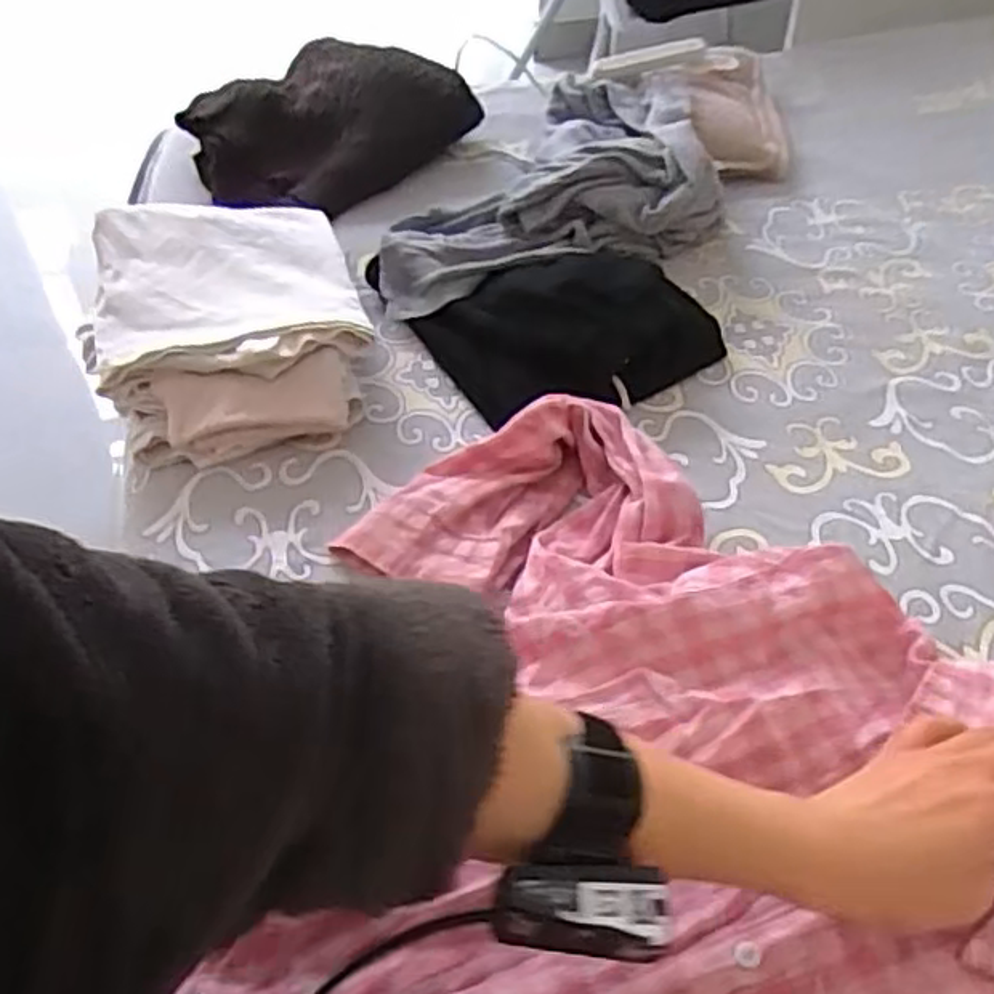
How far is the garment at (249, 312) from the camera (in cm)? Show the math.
Opposite edges: (90, 323), (357, 290)
Physical size ≈ 21.8 cm
Size in the image = √((357 − 90)² + (323 − 290)²) = 269 px
Focal length ≈ 940 px
Depth = focal length × physical size / size in the image = 940 × 21.8 / 269 = 76.2 cm
